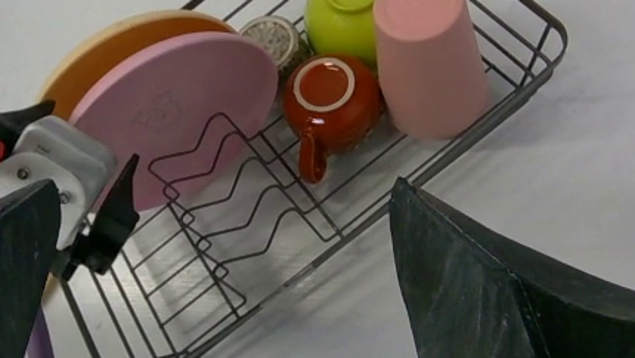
From the wrist camera, does the pink plate seen at x=149, y=111 show up left or right of the gripper?
A: left B: right
=> A
What depth does the camera see the pink plate seen at x=149, y=111 at?
A: 455 mm B: 646 mm
=> A
